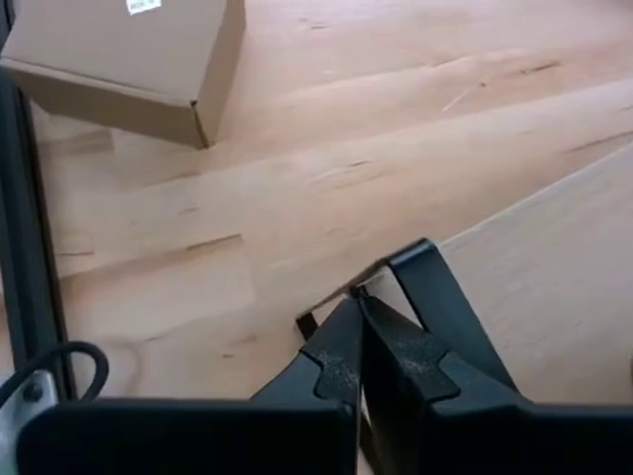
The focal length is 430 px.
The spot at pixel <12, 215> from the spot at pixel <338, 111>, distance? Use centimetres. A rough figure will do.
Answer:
21
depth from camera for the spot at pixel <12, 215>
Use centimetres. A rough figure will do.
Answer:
24
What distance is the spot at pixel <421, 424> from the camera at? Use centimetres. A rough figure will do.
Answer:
6
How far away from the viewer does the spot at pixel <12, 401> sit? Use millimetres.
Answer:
206
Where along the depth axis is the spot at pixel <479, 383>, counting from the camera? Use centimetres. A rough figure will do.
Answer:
6
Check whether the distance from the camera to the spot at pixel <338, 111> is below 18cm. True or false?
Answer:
False
